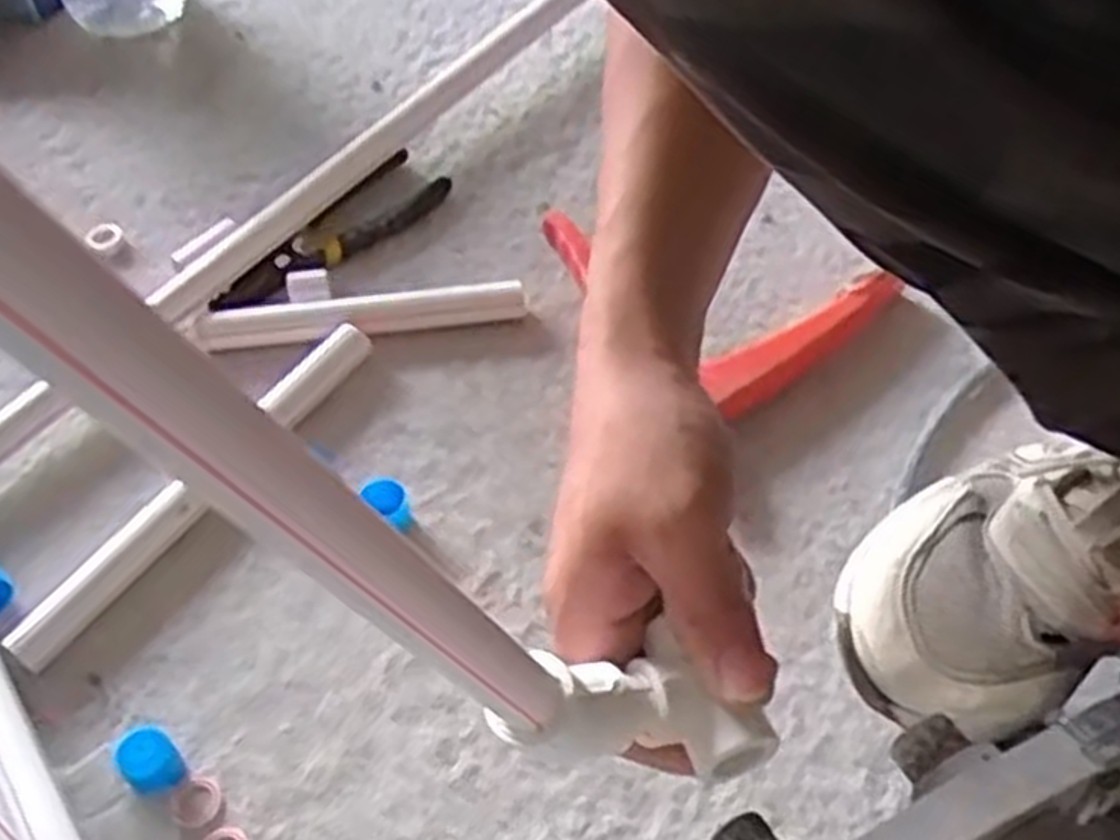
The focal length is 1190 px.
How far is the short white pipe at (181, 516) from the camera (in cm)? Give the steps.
Edges: (16, 659), (359, 330)
Actual span across the line of sight ≈ 23.0 cm
Apparent span = √((359 - 16)² + (659 - 330)²) = 475 px
Distance = focal length · actual span / apparent span = 1190 · 23.0 / 475 = 57.6 cm
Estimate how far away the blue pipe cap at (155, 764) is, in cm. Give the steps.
Edges: (131, 728), (166, 792)
Actual span across the line of sight ≈ 3.0 cm
Apparent span = √((166 - 131)² + (792 - 728)²) = 73 px
Distance = focal length · actual span / apparent span = 1190 · 3.0 / 73 = 48.9 cm
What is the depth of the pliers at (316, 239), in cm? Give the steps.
Edges: (211, 310), (406, 157)
Actual span across the line of sight ≈ 14.5 cm
Apparent span = √((406 - 211)² + (310 - 157)²) = 248 px
Distance = focal length · actual span / apparent span = 1190 · 14.5 / 248 = 69.6 cm
